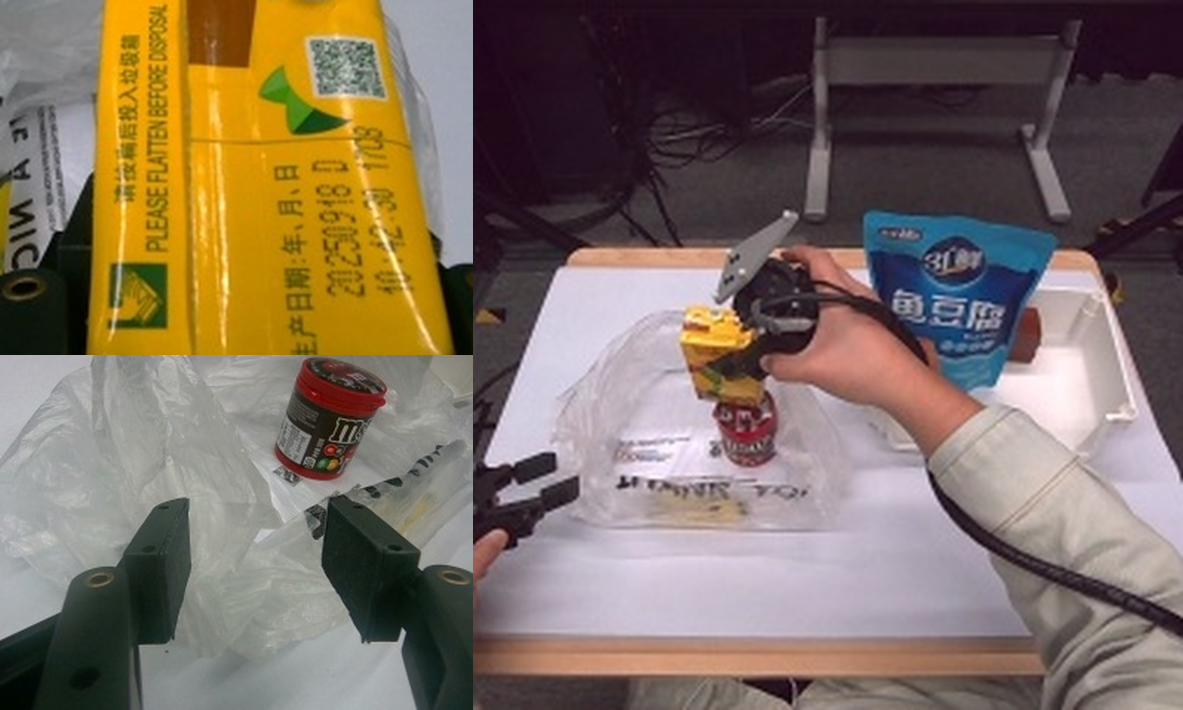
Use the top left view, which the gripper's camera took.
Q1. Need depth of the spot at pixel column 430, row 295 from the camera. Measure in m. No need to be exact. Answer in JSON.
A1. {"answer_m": 0.07}

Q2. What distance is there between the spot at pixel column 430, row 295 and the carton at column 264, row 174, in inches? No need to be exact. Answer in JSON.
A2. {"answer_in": 1}

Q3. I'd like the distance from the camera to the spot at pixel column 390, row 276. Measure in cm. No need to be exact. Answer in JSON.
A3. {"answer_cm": 7}

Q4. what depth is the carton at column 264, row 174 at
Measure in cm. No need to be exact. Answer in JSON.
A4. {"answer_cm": 7}

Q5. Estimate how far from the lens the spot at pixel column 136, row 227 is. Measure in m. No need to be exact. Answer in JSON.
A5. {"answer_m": 0.07}

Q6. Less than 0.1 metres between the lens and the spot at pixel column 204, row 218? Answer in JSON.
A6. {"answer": true}

